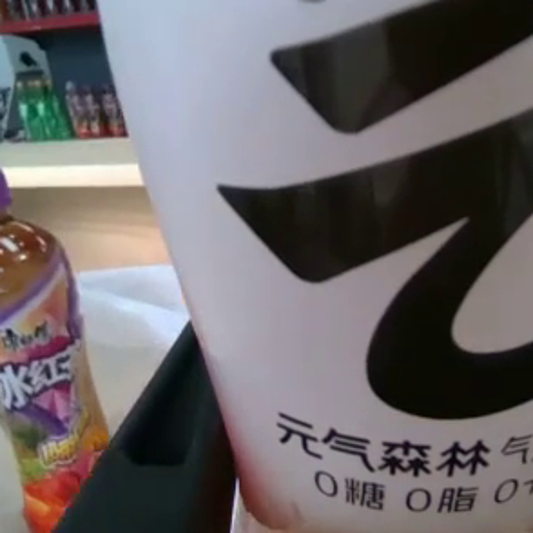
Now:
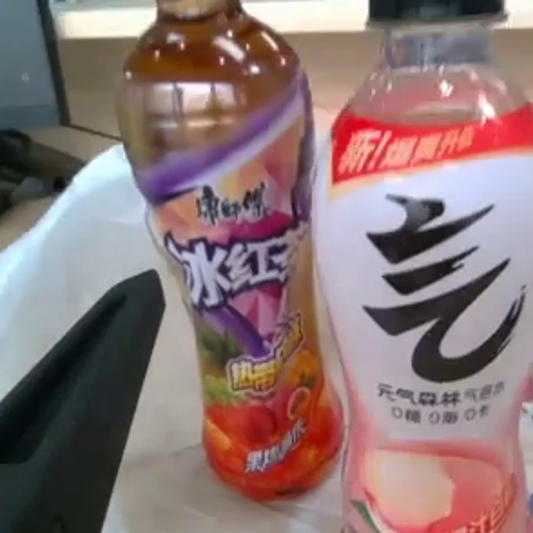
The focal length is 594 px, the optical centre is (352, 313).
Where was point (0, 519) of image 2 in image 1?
on the gripper
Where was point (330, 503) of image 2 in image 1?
out of view
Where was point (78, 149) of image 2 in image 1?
out of view
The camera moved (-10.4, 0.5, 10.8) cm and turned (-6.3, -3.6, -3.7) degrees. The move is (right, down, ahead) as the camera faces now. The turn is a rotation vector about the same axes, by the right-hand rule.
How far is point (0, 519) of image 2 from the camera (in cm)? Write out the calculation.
In image 1: it moves with the camera, so can't triangulate
Depth by eye ≈ 6.7 cm
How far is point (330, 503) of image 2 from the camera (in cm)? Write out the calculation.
In image 1: out of view, so can't triangulate
Depth by eye ≈ 25.5 cm
